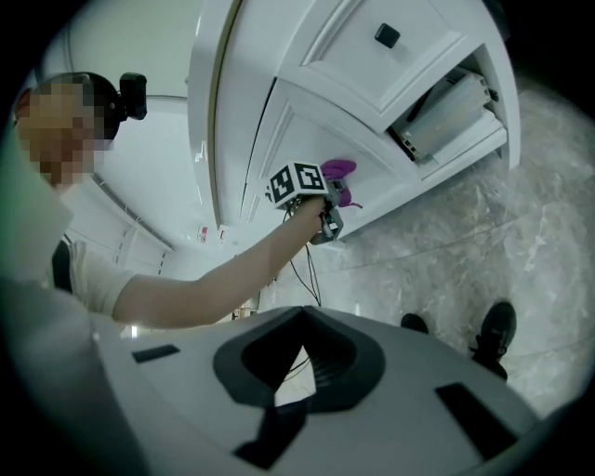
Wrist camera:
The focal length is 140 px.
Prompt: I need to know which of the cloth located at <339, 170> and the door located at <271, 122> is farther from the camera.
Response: cloth

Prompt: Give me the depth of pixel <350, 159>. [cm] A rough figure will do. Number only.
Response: 30

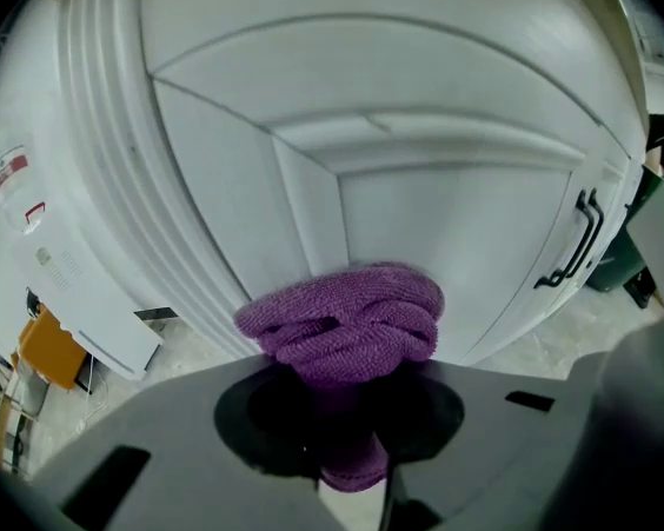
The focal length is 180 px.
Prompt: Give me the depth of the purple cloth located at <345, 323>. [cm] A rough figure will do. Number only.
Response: 8

